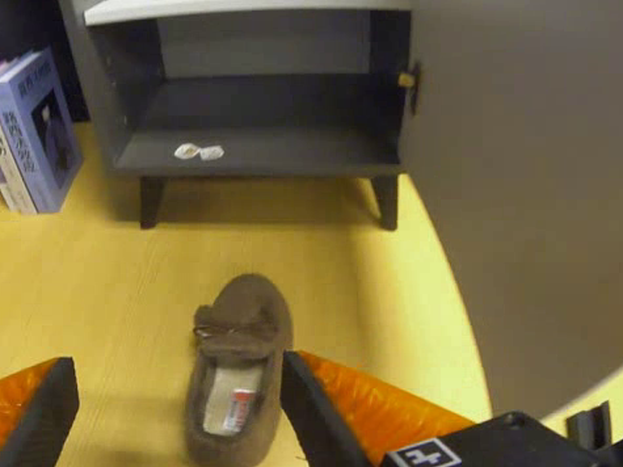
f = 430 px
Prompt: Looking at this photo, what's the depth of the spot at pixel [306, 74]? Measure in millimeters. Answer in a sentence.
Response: Along the camera's viewing axis, the spot at pixel [306, 74] is 664 mm out.

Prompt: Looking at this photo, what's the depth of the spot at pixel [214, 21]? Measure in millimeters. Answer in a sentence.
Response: Along the camera's viewing axis, the spot at pixel [214, 21] is 579 mm out.

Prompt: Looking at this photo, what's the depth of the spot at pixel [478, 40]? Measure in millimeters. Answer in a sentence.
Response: Along the camera's viewing axis, the spot at pixel [478, 40] is 259 mm out.

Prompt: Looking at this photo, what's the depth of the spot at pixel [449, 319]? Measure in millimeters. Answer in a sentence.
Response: Along the camera's viewing axis, the spot at pixel [449, 319] is 455 mm out.

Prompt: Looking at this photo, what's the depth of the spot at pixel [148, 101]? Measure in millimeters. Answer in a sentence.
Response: Along the camera's viewing axis, the spot at pixel [148, 101] is 565 mm out.

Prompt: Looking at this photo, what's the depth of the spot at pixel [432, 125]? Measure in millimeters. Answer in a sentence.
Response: Along the camera's viewing axis, the spot at pixel [432, 125] is 371 mm out.

